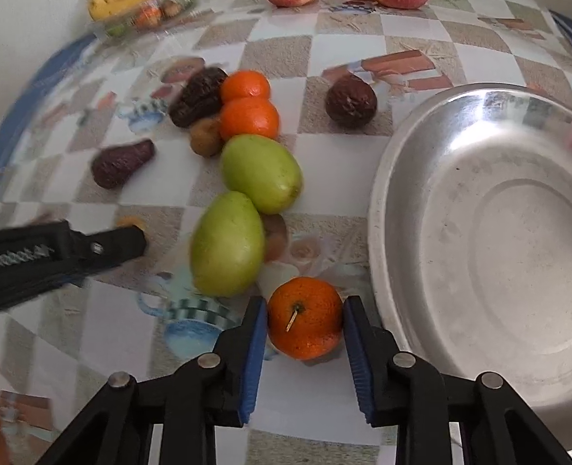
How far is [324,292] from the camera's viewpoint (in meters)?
0.129

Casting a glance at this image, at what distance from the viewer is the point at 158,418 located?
66 millimetres

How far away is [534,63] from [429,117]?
19.6 cm

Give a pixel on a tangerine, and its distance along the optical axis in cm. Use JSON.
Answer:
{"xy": [304, 318], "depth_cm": 12.3}

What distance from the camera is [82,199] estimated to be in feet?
0.737

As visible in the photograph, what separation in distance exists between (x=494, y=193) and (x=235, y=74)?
19.8 cm

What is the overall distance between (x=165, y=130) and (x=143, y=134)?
0.027 m

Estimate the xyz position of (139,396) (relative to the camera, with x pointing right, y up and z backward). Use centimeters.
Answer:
(-4.2, -4.6, -6.7)

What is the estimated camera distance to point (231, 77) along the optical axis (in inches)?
7.73

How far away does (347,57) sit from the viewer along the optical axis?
0.726 ft

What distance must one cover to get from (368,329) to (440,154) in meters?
0.128

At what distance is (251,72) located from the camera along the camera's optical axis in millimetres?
195

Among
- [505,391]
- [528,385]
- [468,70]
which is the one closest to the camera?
[505,391]

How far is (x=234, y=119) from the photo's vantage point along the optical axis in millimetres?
175

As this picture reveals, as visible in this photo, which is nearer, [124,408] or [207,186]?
[124,408]

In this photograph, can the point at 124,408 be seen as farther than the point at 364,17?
No

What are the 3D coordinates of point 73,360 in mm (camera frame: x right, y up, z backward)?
(-159, -95, -165)

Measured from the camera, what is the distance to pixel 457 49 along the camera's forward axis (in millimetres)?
203
